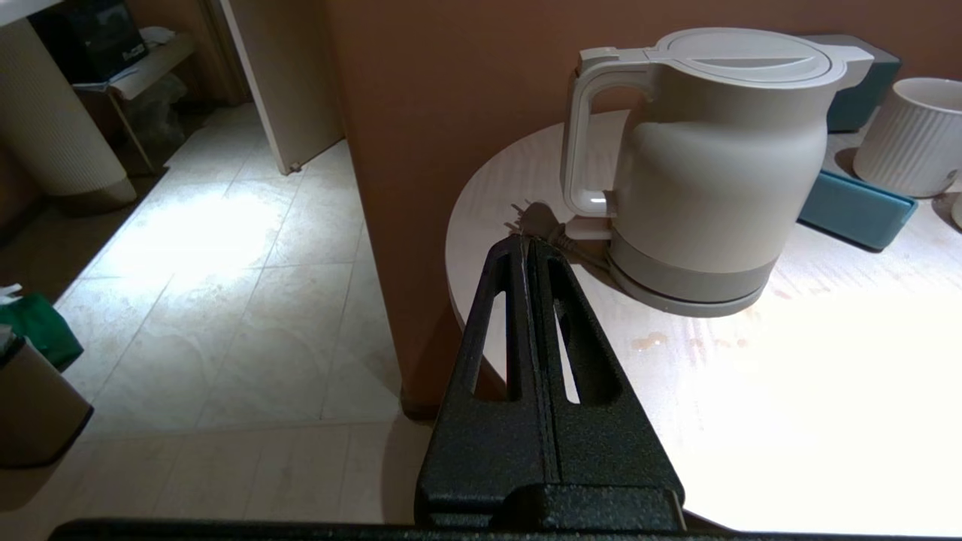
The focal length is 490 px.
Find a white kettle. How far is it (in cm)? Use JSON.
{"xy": [726, 132], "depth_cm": 31.5}
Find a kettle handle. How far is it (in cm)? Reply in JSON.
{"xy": [612, 66], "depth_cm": 32.6}
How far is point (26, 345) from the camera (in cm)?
115.2
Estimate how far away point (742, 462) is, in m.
0.30
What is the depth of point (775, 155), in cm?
31.9
